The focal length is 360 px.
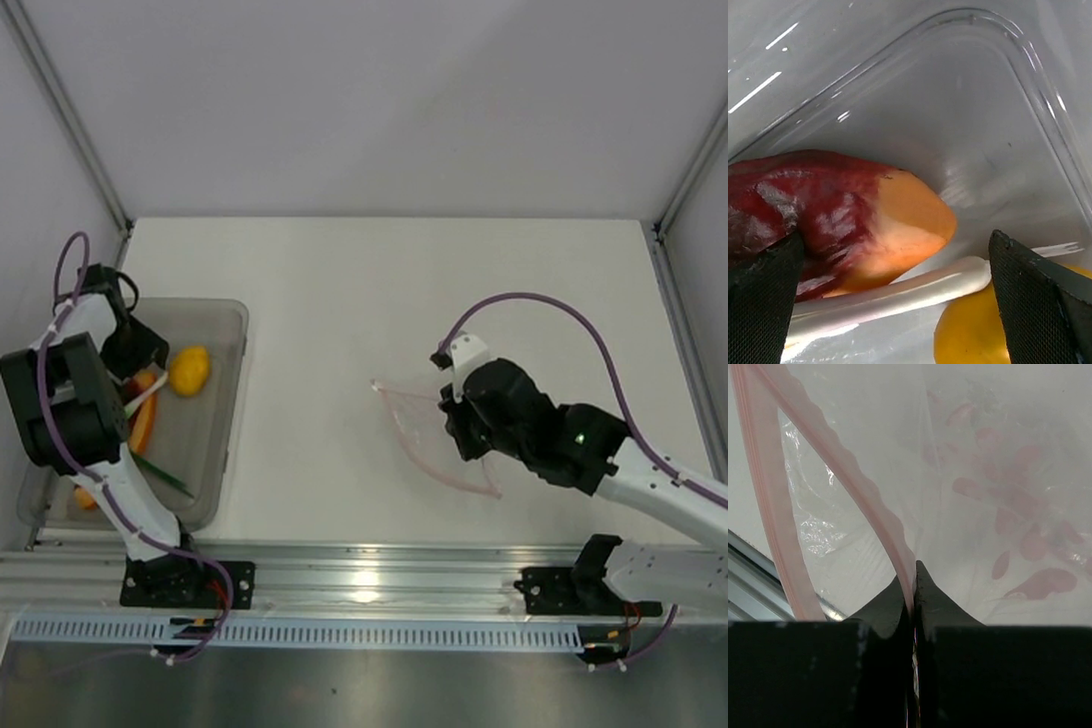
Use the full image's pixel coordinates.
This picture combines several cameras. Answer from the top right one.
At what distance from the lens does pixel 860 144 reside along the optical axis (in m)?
0.145

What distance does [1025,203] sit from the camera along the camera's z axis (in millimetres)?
165

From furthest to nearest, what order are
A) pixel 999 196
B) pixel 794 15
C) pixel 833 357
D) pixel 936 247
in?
pixel 833 357, pixel 999 196, pixel 936 247, pixel 794 15

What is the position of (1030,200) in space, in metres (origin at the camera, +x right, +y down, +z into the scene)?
(0.054, 0.008, 0.164)

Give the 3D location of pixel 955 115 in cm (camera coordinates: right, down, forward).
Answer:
(1.7, -2.6, 14.0)

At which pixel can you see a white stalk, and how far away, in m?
[896,289], 0.148 m

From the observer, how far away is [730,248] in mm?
135

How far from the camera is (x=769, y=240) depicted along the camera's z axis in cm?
13.4

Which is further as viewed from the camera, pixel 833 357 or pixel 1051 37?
pixel 833 357

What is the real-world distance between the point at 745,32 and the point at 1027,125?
4.27 inches

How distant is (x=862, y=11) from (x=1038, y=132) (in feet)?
0.264

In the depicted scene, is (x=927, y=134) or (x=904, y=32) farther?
(x=927, y=134)

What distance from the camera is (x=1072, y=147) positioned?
0.150 metres

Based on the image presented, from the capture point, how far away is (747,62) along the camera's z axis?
125 mm

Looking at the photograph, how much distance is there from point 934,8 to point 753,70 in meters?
0.067

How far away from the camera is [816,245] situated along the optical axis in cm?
13.7

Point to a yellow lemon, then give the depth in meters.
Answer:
[979,350], 0.146 meters

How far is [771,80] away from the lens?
12.9 centimetres

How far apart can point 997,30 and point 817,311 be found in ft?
0.406
